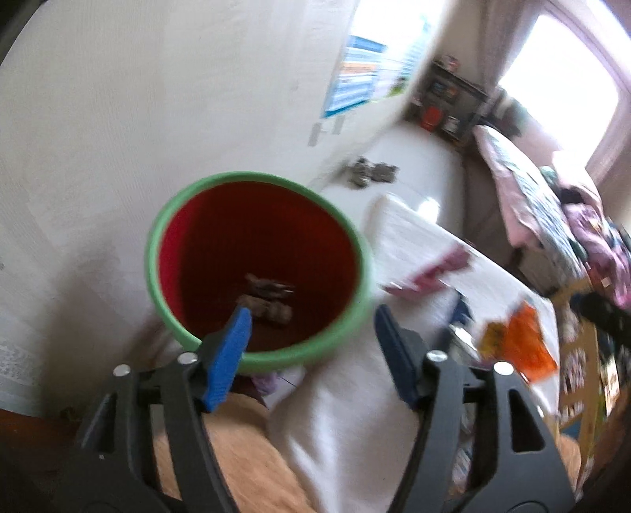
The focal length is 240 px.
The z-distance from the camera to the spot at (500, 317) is 31 centimetres.
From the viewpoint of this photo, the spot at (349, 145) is 106 centimetres away.
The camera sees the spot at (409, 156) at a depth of 155 centimetres.
